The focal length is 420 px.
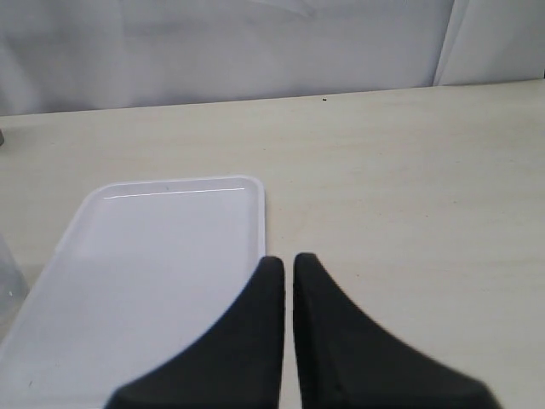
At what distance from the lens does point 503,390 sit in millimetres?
272

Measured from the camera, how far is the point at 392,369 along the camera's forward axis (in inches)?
2.39

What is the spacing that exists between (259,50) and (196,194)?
283 millimetres

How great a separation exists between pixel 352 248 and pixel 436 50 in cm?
40.6

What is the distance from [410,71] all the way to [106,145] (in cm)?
47.2

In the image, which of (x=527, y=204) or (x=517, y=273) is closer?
(x=517, y=273)

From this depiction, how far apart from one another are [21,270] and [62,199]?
4.40 inches

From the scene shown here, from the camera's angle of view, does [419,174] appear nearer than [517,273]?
No

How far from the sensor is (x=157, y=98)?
695mm

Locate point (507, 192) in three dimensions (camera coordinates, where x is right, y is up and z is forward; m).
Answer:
(0.246, -0.004, 0.443)

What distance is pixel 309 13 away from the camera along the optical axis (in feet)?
1.99

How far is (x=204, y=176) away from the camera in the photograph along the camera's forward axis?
0.51 metres

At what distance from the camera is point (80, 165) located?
0.55 m

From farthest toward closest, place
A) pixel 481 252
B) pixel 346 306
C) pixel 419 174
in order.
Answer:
pixel 419 174 > pixel 481 252 > pixel 346 306

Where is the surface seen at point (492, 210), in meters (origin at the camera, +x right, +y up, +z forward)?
(0.220, -0.022, 0.421)

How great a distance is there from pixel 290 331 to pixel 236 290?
59 millimetres

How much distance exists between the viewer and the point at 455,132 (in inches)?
21.94

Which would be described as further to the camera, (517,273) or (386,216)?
(386,216)

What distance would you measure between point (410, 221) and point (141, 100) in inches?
19.09

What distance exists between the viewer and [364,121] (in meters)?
0.60

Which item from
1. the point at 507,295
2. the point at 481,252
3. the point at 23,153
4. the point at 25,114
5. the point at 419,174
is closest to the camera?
the point at 507,295

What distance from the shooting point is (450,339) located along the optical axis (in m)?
0.30

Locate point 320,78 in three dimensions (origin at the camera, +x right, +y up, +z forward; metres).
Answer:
(0.078, 0.174, 0.671)
